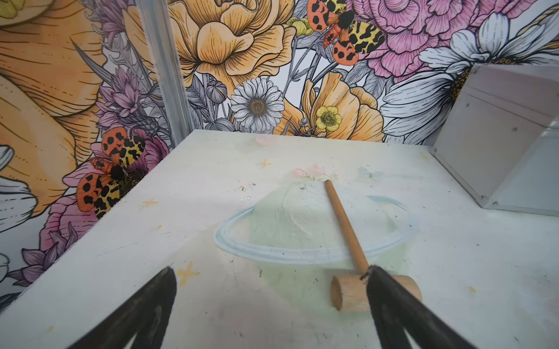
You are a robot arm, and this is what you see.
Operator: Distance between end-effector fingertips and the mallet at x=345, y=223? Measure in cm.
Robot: I'd put it at 18.0 cm.
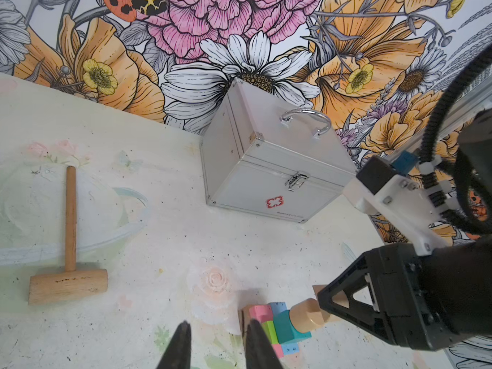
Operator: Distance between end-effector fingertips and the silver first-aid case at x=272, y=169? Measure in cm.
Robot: I'd put it at 33.2 cm.
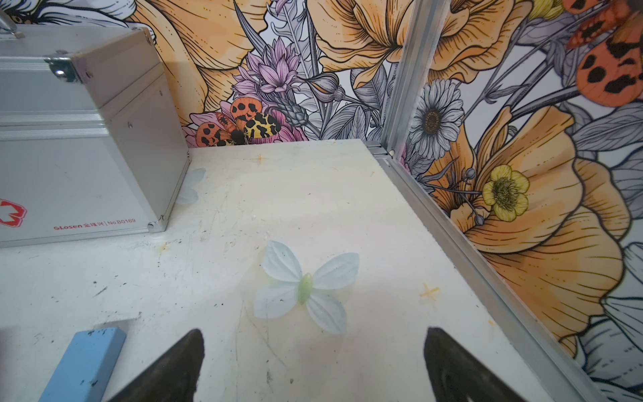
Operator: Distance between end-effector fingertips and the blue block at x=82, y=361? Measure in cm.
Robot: I'd put it at 18.0 cm.
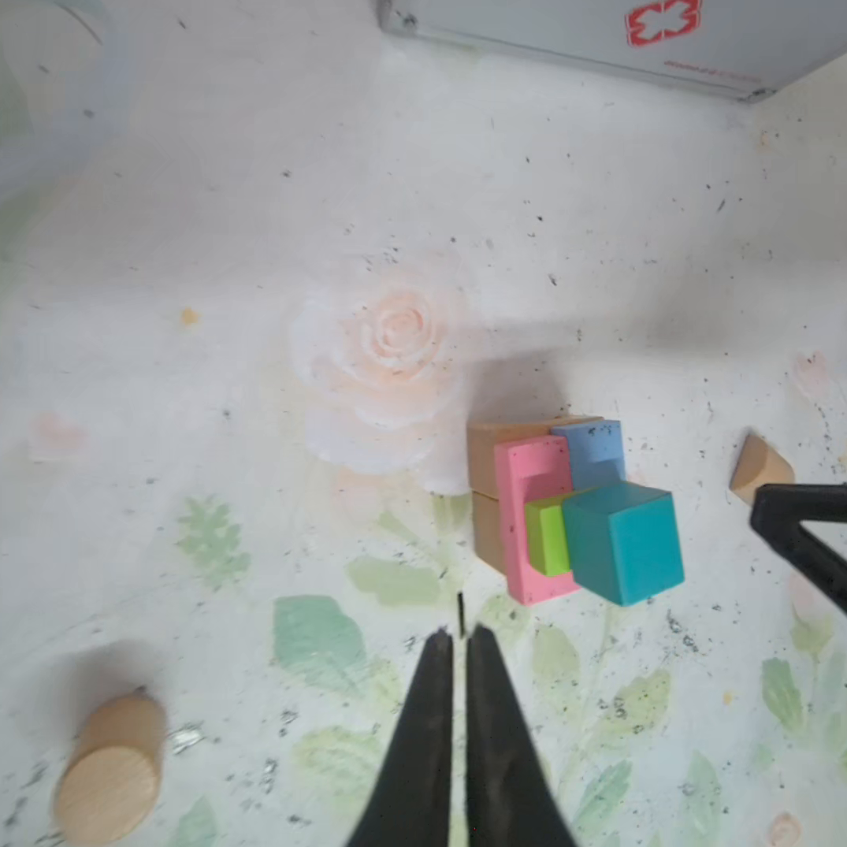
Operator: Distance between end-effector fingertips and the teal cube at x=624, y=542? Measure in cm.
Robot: I'd put it at 10.3 cm.
